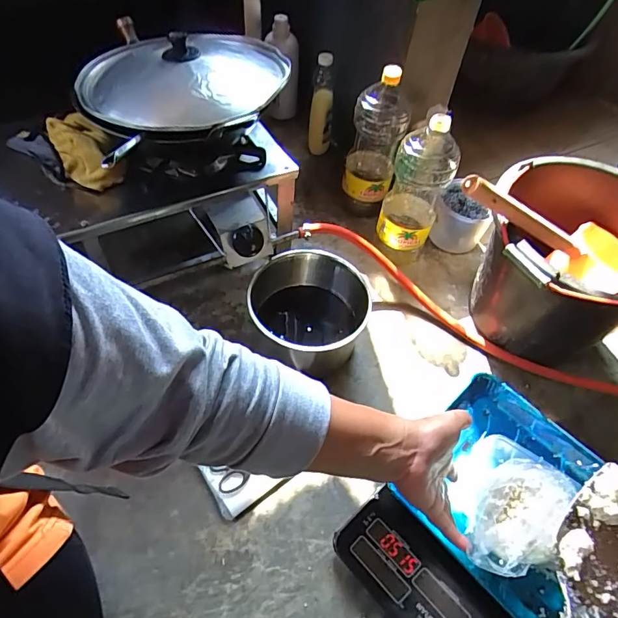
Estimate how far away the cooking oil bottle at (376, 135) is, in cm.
86.0
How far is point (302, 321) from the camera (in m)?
0.679
